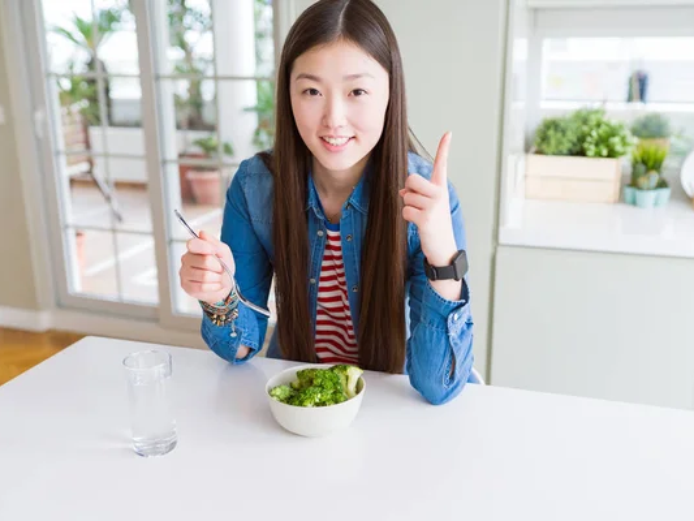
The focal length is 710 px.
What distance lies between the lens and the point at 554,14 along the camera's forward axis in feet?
8.09

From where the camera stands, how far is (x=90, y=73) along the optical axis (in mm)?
3089

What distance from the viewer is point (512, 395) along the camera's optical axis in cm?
111

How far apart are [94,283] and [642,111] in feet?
9.28

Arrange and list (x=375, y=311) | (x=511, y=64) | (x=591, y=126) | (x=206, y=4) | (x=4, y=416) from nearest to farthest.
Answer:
(x=4, y=416) → (x=375, y=311) → (x=511, y=64) → (x=591, y=126) → (x=206, y=4)

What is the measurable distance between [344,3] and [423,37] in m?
0.97

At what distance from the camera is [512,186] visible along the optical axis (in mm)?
2268

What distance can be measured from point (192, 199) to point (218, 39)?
1.84 meters

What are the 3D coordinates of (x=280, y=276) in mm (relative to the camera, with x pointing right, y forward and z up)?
(-126, 1349, -31)

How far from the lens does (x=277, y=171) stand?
1.33 meters

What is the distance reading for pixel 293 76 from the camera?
1193 millimetres

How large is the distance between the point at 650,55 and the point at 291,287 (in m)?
1.77

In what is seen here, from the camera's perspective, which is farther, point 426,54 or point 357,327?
point 426,54

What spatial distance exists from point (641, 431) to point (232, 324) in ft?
2.20

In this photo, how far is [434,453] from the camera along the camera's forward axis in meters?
0.95

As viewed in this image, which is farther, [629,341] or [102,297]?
[102,297]

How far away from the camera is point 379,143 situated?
1.29 meters

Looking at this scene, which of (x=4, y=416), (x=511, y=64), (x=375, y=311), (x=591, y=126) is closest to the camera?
(x=4, y=416)

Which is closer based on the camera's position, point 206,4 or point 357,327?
point 357,327

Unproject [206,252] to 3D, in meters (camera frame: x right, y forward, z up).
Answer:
(-0.22, 1.10, 0.01)

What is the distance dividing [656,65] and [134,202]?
4094 millimetres

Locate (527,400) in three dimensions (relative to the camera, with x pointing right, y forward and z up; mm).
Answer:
(282, 1093, -218)

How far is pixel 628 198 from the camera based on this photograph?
240 cm
